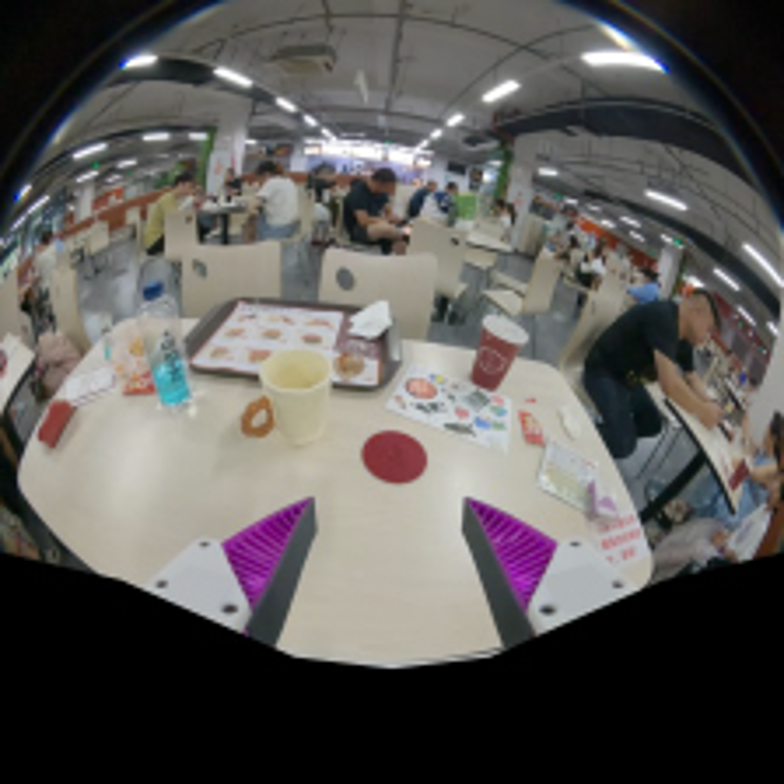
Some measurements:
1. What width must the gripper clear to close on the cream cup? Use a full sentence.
The cream cup measures 0.071 m across.
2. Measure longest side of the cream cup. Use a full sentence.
Judging from the image, the cream cup is about 0.120 m long.
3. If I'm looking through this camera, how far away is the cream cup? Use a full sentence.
From the viewpoint of this photo, the cream cup is 0.330 m away.
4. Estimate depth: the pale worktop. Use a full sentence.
The pale worktop is at a depth of 0.264 m.
